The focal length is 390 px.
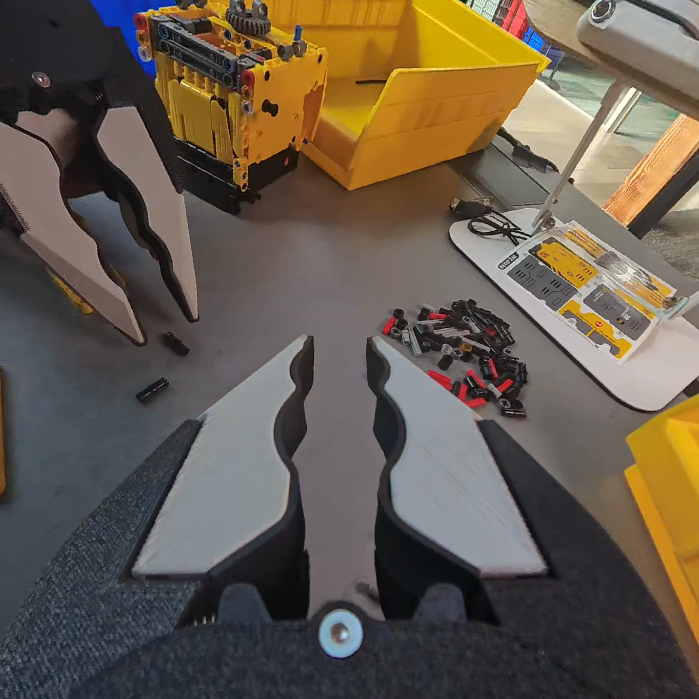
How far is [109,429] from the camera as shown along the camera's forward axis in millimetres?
181

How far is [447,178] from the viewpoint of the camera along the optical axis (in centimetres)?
44.9

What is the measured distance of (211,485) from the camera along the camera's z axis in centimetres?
7.5

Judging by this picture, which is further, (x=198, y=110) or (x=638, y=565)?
(x=198, y=110)

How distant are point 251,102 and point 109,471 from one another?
0.747 feet

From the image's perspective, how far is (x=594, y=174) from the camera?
269.1 centimetres

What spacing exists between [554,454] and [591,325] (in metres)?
0.140

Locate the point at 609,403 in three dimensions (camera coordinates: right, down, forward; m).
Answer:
(0.186, 0.041, 0.281)

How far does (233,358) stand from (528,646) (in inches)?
7.93

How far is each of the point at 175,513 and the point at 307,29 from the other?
21.25 inches

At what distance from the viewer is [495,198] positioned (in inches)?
17.61

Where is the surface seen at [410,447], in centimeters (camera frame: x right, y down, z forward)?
(1.3, 2.2, 8.6)

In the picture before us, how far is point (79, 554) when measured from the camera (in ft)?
0.203

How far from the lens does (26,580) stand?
0.451ft

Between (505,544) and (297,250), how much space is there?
27.0 centimetres

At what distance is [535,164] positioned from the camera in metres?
0.547

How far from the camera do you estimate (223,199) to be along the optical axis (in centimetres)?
30.4

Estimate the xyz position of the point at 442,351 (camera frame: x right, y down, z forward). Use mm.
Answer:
(63, 3, 270)

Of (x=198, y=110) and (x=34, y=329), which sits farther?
(x=198, y=110)

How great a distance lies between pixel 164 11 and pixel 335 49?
29.2cm
